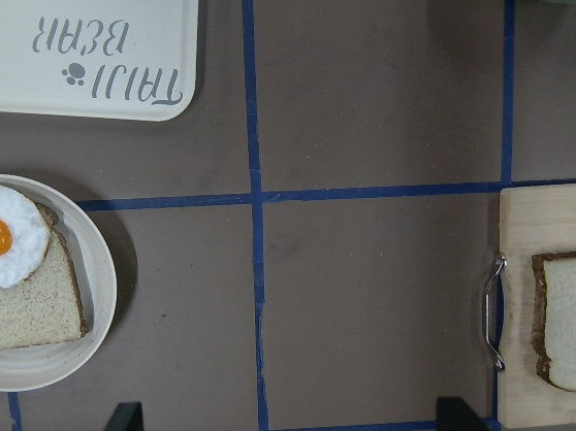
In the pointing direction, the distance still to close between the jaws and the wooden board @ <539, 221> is 291 mm.
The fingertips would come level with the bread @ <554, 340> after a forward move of 282 mm.
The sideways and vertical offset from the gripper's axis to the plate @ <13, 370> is 237 mm to the left and 101 mm down.
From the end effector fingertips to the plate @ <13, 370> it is 383 mm.
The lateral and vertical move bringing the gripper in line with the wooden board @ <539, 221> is 255 mm to the right and 41 mm up.
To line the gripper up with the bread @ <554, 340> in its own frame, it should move 271 mm to the right and 71 mm down.
